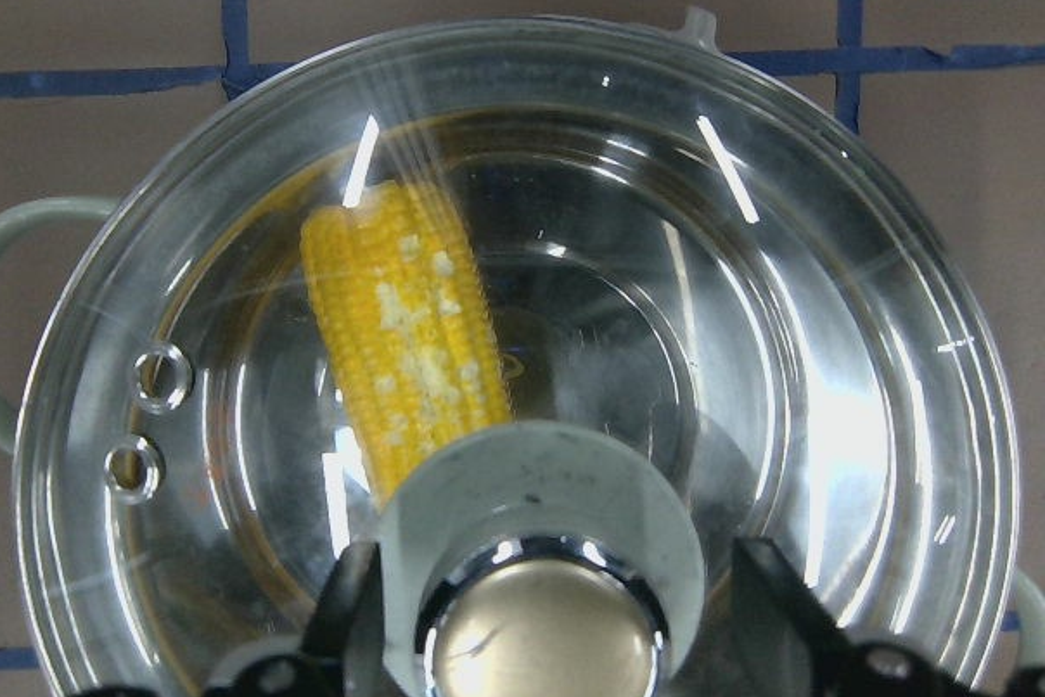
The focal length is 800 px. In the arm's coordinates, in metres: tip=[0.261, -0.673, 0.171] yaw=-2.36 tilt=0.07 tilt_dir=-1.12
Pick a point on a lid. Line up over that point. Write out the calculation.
Lid: at (769, 320)
Spot straight below the gripper: (554, 576)
Error right in the image ≈ 0.069 m
Error up in the image ≈ 0.044 m
Image right, in the arm's axes = (cos(yaw), sin(yaw)) = (cos(-2.36), sin(-2.36)) = (-0.710, -0.704)
Image up, in the arm's axes = (-sin(yaw), cos(yaw)) = (0.704, -0.710)
Move = error right · image right + error up · image up = 0.069 · (-0.710, -0.704) + 0.044 · (0.704, -0.710) = (-0.018, -0.080) m
New position = tip + move = (0.261, -0.673) + (-0.018, -0.080) = (0.243, -0.753) m
Distance to move = √((-0.018)² + (-0.080)²) = 0.082 m
Lined up before moving (within 0.02 m)? 0.082 ≥ 0.02, so no
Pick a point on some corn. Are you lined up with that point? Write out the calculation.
Corn: at (402, 320)
Spot straight below the gripper: (554, 576)
Error right in the image ≈ -0.037 m
Error up in the image ≈ 0.047 m
Image right, in the arm's axes = (cos(yaw), sin(yaw)) = (cos(-2.36), sin(-2.36)) = (-0.710, -0.704)
Image up, in the arm's axes = (-sin(yaw), cos(yaw)) = (0.704, -0.710)
Move = error right · image right + error up · image up = -0.037 · (-0.710, -0.704) + 0.047 · (0.704, -0.710) = (0.059, -0.007) m
New position = tip + move = (0.261, -0.673) + (0.059, -0.007) = (0.320, -0.680) m
Distance to move = √(0.059² + (-0.007)²) = 0.059 m
Lined up (within 0.02 m)? 0.059 ≥ 0.02, so no
